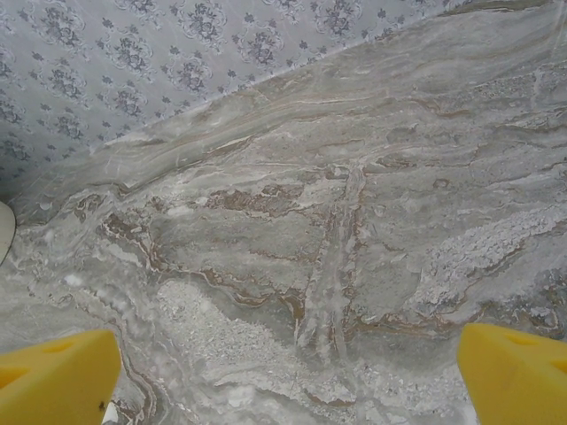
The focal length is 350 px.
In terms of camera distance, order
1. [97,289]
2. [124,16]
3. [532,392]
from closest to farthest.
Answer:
[532,392], [97,289], [124,16]

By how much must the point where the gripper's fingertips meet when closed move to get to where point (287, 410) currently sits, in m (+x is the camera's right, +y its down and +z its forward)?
(0.001, 0.118, 0.173)

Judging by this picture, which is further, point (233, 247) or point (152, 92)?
point (152, 92)

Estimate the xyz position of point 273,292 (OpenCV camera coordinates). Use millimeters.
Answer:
(-11, 75, 324)

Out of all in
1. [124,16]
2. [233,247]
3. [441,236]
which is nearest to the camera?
[441,236]

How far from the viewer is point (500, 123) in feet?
1.114

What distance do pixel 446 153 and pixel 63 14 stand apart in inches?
19.35

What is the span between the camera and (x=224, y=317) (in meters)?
0.327

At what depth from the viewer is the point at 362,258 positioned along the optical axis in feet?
1.025

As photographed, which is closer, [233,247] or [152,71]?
[233,247]

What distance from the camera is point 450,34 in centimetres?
43.3

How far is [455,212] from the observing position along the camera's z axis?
0.306 meters

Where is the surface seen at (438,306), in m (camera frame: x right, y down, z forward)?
(0.120, 0.074, 0.270)

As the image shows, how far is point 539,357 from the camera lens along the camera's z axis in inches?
2.73

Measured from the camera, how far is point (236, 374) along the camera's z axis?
0.966 ft

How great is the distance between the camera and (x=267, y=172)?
1.348ft

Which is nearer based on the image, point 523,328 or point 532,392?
point 532,392

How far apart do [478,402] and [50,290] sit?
1.589 feet

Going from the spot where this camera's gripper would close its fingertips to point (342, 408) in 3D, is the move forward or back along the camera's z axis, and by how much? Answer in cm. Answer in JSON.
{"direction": "forward", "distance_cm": 16.1}

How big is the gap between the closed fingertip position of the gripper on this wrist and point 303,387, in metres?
0.206

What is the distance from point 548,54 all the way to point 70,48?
586 millimetres

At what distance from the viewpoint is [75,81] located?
508 mm

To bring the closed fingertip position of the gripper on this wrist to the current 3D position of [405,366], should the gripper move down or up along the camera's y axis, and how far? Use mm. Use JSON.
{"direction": "down", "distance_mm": 79}

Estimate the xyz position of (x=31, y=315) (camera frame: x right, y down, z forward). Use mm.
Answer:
(-307, 125, 414)

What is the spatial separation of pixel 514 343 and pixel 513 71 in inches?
15.50

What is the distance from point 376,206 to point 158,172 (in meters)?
0.306

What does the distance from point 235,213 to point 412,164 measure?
19.7 centimetres
